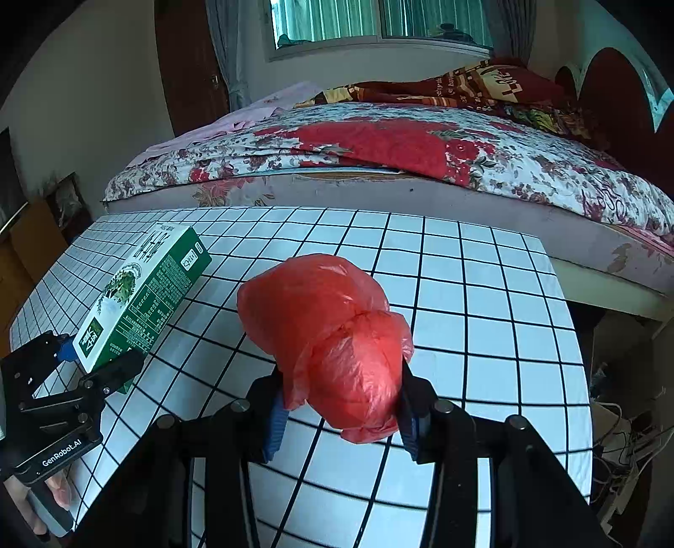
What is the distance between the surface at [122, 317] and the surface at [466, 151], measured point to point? Around 0.446 m
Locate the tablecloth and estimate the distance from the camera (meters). [485, 337], 0.182 m
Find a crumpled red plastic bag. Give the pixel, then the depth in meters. [333, 337], 0.100 m
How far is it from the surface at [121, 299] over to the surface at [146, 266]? Around 0.029 m
